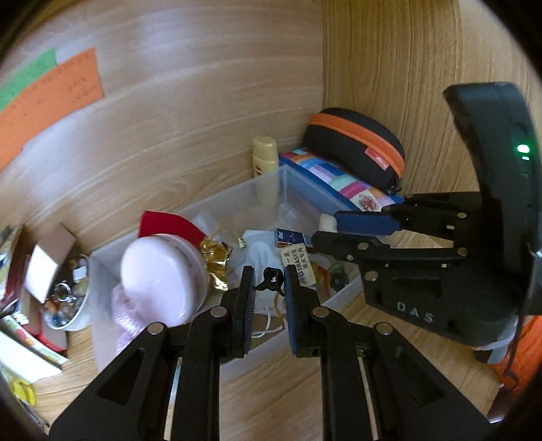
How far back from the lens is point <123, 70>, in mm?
Roughly 130 millimetres
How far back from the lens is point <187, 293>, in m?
Roughly 0.107 metres
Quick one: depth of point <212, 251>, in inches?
Roughly 6.0 inches
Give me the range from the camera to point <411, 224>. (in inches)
Roughly 5.1 inches
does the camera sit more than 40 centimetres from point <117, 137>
No
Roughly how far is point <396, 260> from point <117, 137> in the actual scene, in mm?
Roughly 268 millimetres
